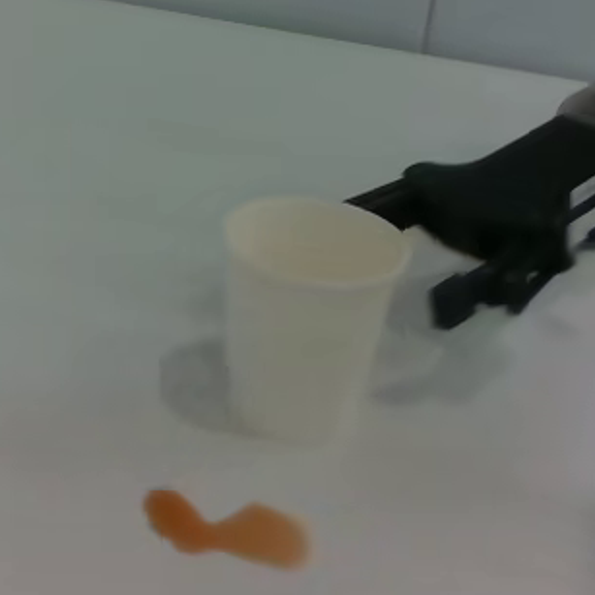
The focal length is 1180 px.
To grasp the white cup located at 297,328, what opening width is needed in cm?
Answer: 6.0 cm.
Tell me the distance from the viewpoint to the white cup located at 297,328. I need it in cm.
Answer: 44.3 cm.
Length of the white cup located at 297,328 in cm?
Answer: 9.7 cm.
